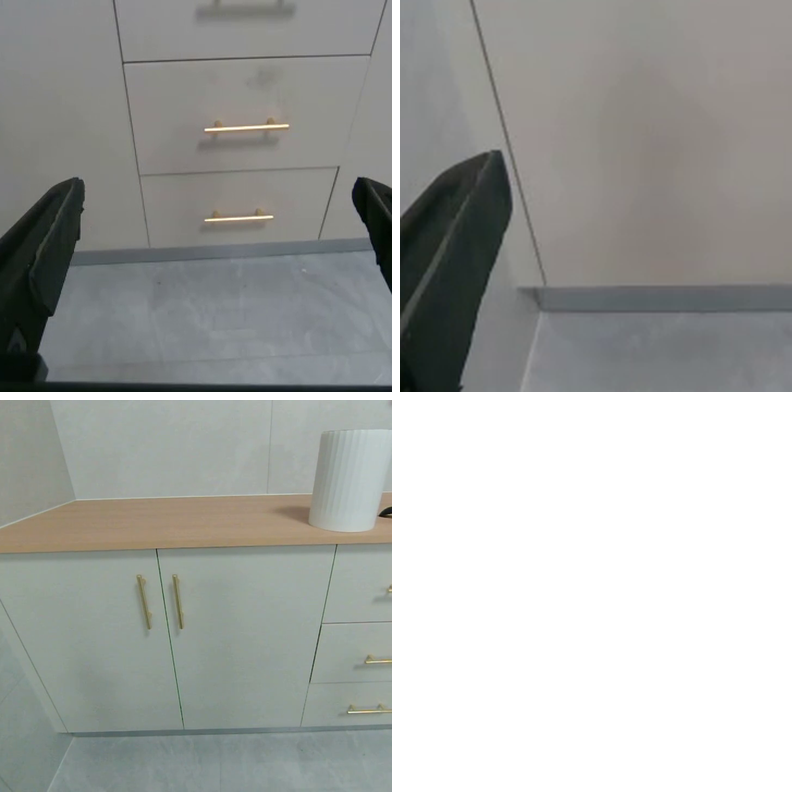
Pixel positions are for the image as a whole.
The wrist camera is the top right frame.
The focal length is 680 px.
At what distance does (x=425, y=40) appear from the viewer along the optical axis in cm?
63.9

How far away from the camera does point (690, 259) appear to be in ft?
2.676

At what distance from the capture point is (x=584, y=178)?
0.761 m

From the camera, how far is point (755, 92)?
2.179ft

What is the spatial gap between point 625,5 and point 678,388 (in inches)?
18.94

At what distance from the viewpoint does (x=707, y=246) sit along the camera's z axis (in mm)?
802

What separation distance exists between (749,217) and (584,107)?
22.6cm

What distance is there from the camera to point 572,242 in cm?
82.1

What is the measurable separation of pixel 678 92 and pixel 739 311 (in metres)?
0.381

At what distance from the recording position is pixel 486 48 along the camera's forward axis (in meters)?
0.680

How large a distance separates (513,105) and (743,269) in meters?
0.331

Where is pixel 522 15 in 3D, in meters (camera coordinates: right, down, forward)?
(-0.065, -0.166, 0.652)

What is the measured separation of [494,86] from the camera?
0.706 meters

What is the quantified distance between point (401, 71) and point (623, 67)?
19.9 cm

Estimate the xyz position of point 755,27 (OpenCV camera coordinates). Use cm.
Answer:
(14.8, -15.6, 62.3)

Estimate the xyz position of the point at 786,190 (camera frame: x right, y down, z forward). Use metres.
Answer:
(0.211, -0.006, 0.736)

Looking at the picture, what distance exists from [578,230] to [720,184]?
17.6 centimetres

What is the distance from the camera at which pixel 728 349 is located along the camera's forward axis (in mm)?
890
